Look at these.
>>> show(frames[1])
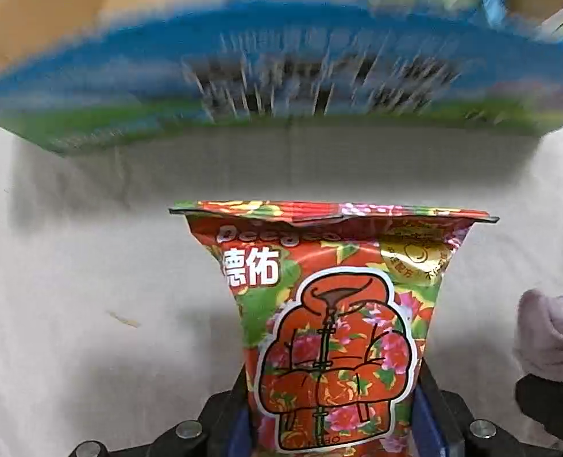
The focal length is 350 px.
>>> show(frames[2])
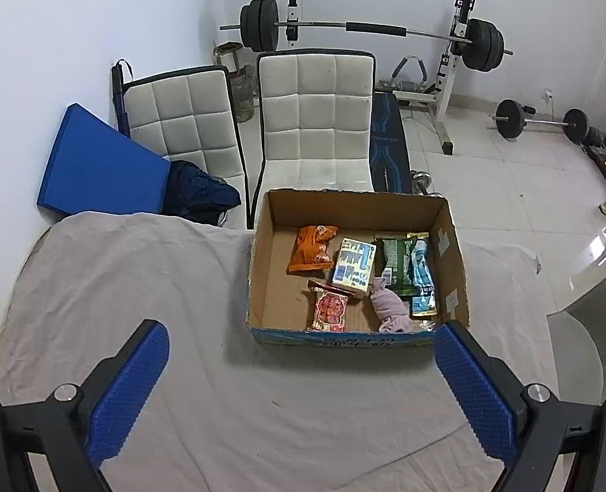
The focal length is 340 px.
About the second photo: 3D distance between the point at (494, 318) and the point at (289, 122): 90.5 cm.
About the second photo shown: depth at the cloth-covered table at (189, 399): 47.7 cm.
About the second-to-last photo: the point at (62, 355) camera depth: 18.4 cm.
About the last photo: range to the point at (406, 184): 155.0 cm.
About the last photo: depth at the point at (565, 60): 159.9 cm.
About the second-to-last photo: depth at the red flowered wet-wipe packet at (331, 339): 8.9 cm.
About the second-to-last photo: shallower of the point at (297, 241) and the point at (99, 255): The point at (297, 241).
